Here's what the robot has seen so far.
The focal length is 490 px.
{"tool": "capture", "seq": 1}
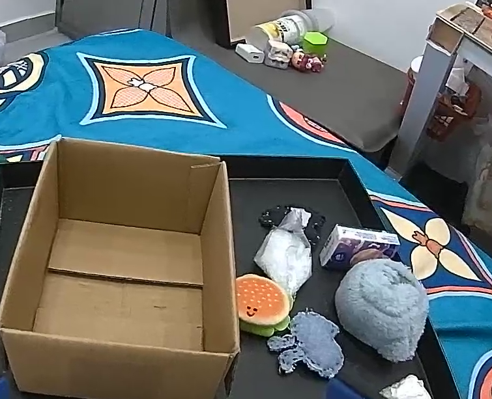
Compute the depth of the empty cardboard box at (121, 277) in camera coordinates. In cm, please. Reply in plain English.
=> Estimated at 40 centimeters.
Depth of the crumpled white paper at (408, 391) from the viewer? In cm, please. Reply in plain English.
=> Close to 37 centimeters.
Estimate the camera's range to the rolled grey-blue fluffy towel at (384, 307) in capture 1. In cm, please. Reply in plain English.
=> It's 39 centimeters away.
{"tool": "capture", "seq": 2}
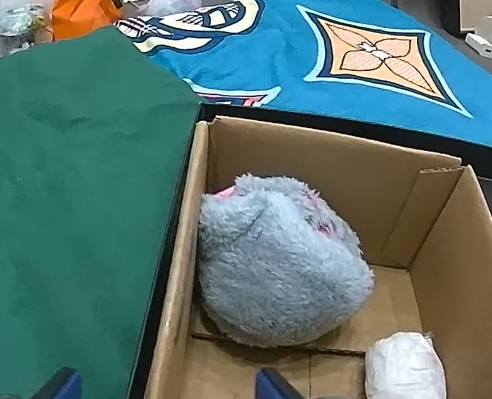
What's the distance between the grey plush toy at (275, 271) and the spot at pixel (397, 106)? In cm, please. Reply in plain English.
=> Best guess: 31 centimeters.
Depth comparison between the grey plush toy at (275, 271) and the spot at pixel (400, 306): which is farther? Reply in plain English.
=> The spot at pixel (400, 306) is more distant.
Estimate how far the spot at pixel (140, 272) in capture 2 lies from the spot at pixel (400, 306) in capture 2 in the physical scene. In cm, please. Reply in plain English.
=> approx 16 centimeters
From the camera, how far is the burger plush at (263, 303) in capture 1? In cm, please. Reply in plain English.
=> It's about 40 centimeters away.
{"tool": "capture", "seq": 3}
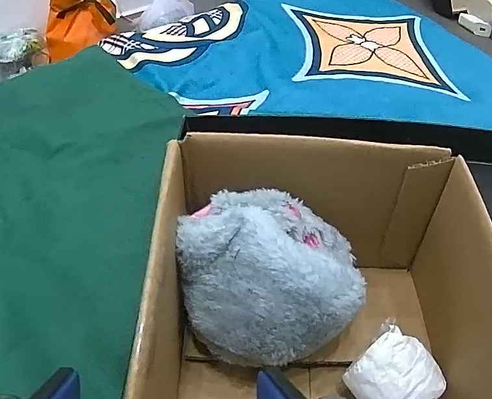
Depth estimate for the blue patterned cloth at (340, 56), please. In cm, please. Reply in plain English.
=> About 50 centimeters from the camera.
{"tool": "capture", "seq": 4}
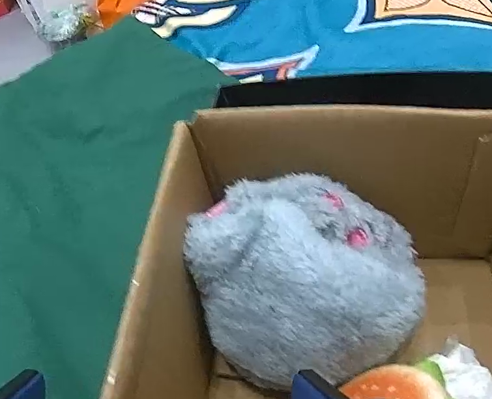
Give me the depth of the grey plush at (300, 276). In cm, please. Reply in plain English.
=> The depth is 16 centimeters.
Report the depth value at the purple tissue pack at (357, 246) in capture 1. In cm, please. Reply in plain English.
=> It's about 46 centimeters away.
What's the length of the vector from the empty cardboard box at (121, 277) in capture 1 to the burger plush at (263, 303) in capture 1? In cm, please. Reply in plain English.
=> Around 12 centimeters.
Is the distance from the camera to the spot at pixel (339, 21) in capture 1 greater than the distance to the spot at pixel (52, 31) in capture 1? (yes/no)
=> No
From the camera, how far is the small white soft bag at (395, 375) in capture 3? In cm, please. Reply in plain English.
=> Looks like 21 centimeters.
